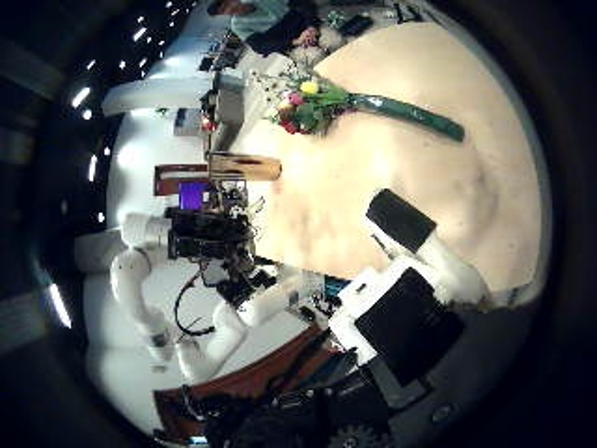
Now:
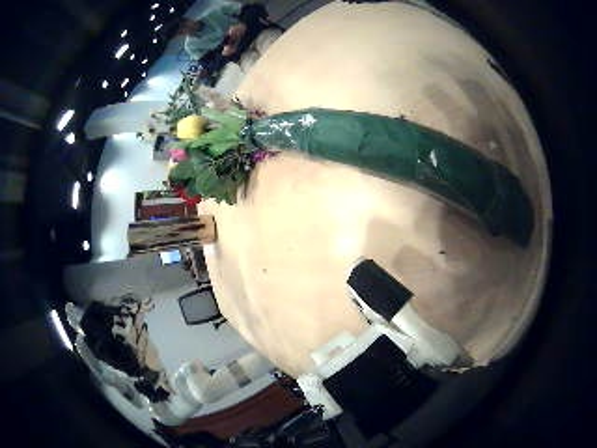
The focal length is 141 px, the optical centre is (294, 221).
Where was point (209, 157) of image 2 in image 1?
[318, 106]
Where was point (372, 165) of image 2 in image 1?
[400, 114]
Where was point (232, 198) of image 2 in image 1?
[322, 132]
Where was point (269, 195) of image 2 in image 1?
[348, 131]
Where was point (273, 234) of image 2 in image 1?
[349, 150]
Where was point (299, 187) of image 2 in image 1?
[368, 126]
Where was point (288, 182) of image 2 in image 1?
[361, 124]
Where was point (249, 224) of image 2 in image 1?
[327, 151]
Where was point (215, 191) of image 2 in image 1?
[320, 123]
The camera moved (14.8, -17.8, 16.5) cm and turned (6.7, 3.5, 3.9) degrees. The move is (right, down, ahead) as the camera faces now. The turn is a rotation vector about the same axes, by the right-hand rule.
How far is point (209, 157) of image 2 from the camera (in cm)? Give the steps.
Match in image 1: (318, 106)
Lens distortion: too large to triangulate
Depth by eye ~ 17.9 cm
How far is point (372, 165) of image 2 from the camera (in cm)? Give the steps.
Match in image 1: (400, 114)
Lens distortion: too large to triangulate
Depth by eye ~ 7.6 cm
